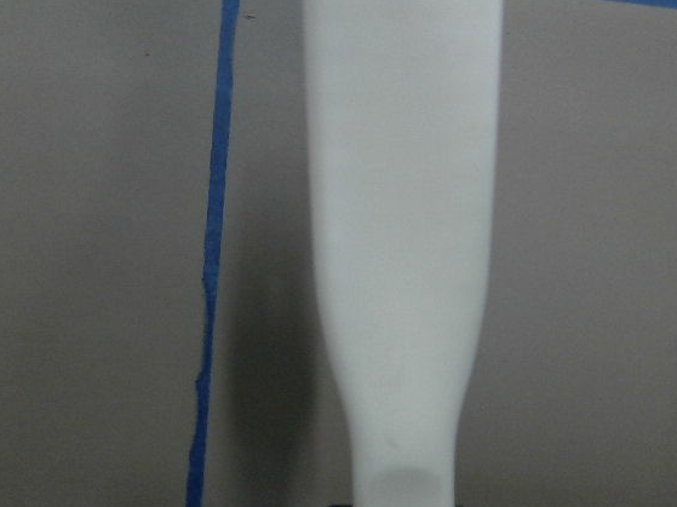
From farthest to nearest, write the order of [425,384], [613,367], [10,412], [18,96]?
[613,367] → [10,412] → [18,96] → [425,384]

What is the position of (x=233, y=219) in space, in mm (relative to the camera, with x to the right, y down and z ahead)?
(-63, -20, 337)

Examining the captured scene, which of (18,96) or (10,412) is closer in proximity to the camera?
(18,96)

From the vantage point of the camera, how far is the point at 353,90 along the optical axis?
14.1cm

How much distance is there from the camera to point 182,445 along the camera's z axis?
13.93 inches

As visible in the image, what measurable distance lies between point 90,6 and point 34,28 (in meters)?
0.034

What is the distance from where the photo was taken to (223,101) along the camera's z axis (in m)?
0.327

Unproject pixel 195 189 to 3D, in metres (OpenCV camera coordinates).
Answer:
(-0.085, -0.038, 0.333)

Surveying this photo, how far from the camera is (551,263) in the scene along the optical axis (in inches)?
13.93

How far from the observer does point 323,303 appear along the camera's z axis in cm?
14.9

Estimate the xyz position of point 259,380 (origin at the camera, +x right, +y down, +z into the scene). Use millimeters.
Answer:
(-49, 79, 351)

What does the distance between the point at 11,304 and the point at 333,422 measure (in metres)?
0.207

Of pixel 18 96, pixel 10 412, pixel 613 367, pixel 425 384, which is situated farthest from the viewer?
pixel 613 367

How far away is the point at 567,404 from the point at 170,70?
0.325 m

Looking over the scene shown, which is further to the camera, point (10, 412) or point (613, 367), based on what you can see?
point (613, 367)

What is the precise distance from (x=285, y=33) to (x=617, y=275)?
10.09 inches

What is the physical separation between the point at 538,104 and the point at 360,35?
23.5 cm

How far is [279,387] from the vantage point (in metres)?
0.353

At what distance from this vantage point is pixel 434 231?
0.464ft

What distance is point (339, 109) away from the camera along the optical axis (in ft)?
0.469

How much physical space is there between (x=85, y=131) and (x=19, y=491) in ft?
0.739

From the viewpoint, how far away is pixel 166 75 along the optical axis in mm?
323

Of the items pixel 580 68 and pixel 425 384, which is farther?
pixel 580 68
